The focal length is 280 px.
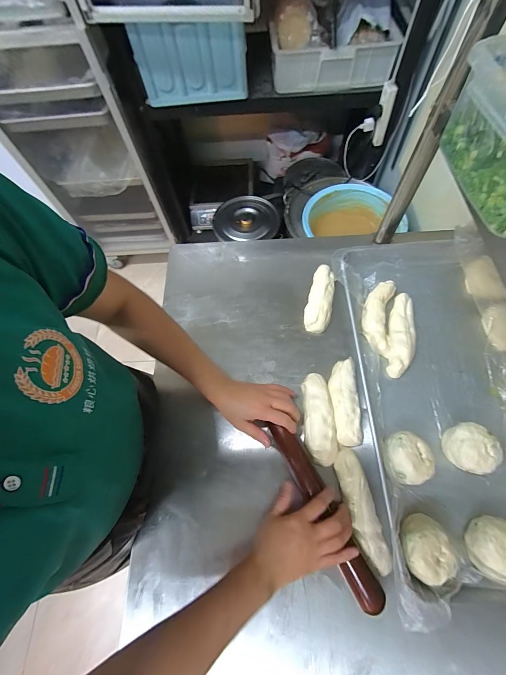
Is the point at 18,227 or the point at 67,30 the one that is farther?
the point at 67,30

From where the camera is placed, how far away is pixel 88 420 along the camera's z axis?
0.241 meters

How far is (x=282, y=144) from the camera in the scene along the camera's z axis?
1533 millimetres

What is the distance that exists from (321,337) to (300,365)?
7.8 cm

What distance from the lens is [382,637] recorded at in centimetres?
40.4

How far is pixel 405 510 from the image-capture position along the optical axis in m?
0.452

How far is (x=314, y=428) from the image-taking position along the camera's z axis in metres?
0.494

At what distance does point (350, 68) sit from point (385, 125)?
0.752 feet

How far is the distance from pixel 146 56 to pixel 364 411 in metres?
1.289

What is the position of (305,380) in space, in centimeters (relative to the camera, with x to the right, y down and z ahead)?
(10.0, 8.1, 53.9)

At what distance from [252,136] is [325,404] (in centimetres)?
173.7

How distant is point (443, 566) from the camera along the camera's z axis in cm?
38.5

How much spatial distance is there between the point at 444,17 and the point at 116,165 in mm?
1195

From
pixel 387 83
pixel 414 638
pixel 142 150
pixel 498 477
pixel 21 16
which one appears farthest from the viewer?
pixel 142 150

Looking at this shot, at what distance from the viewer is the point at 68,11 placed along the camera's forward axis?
0.799 meters

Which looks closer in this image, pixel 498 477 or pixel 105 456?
pixel 105 456

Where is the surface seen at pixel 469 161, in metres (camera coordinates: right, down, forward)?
(0.242, -0.196, 0.314)

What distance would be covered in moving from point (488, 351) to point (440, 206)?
2.343 ft

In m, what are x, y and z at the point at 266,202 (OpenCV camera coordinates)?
(0.068, -0.668, 1.404)

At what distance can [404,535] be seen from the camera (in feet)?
1.351

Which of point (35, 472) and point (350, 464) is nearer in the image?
point (35, 472)

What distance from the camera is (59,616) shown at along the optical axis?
100.3 cm

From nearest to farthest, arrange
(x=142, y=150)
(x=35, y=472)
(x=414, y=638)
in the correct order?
(x=35, y=472), (x=414, y=638), (x=142, y=150)
